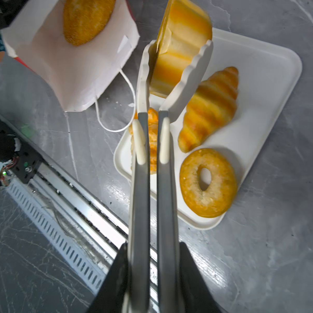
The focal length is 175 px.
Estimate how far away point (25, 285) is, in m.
0.370
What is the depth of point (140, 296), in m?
0.064
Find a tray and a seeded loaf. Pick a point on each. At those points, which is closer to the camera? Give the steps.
Tray: at (269, 68), depth ≈ 29.1 cm
Seeded loaf: at (88, 19), depth ≈ 34.0 cm
Comparison: 29.1 < 34.0
Closer to the camera: tray
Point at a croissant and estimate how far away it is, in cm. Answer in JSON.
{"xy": [209, 108], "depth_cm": 26.6}
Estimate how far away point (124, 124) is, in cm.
36.5
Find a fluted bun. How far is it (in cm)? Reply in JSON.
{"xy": [180, 40], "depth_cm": 14.8}
